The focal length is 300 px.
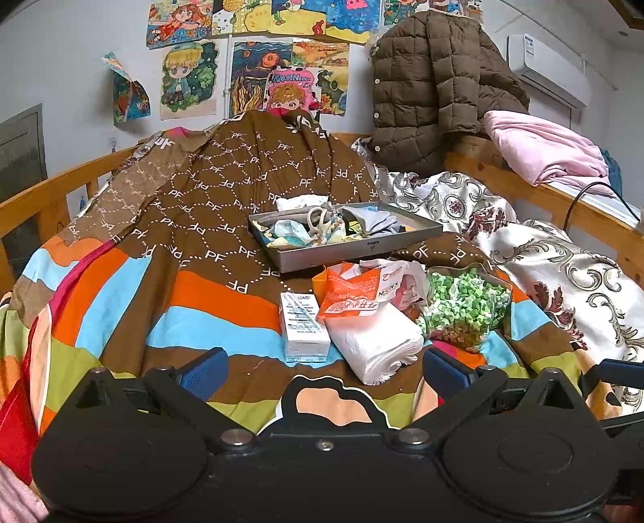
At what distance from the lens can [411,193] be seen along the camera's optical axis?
33.95 inches

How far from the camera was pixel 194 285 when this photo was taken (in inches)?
15.70

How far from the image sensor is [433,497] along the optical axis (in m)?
0.041

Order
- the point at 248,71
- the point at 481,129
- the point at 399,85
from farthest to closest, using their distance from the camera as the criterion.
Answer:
the point at 248,71 > the point at 399,85 > the point at 481,129

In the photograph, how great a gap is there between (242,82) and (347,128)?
0.543m

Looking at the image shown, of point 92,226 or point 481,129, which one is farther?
point 481,129

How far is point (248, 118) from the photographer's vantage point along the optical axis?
92.1 cm

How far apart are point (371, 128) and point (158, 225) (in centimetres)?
117.6

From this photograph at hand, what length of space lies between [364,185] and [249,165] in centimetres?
32.9

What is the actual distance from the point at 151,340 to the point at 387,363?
0.284 meters

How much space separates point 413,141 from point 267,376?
922 millimetres

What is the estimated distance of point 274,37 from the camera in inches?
39.80

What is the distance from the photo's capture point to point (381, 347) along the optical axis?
32.4 cm

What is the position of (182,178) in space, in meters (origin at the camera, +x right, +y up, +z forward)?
(-0.366, 0.253, 0.673)

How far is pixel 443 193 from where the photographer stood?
2.562 ft

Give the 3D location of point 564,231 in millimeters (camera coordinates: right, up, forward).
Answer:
(519, 103, 503)

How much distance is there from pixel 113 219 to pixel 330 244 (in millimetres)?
428

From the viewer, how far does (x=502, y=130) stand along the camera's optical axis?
63.4 centimetres

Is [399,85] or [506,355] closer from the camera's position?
[506,355]

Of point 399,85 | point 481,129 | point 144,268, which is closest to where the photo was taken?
point 144,268

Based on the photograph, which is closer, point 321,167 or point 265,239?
point 265,239

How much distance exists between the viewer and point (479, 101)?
30.56 inches

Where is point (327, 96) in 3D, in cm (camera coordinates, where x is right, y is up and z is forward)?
(0.0, 83.9, 121.1)
